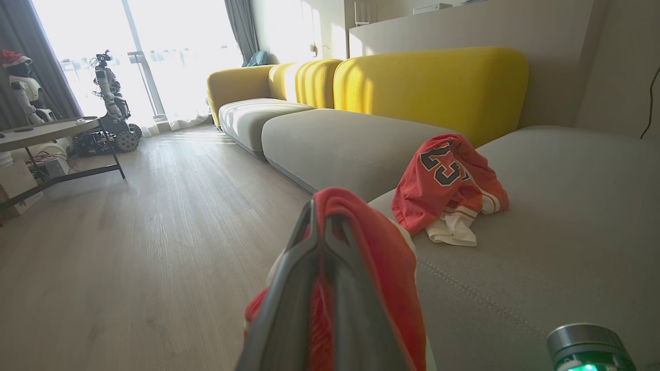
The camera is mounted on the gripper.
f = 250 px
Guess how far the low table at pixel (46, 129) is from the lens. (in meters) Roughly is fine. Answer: 1.51
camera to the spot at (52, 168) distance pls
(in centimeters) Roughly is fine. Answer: 190
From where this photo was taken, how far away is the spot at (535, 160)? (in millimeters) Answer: 703
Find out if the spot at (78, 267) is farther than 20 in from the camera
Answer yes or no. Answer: yes
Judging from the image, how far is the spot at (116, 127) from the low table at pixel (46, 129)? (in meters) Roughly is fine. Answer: 1.16
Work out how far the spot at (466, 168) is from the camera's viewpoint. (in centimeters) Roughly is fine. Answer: 50
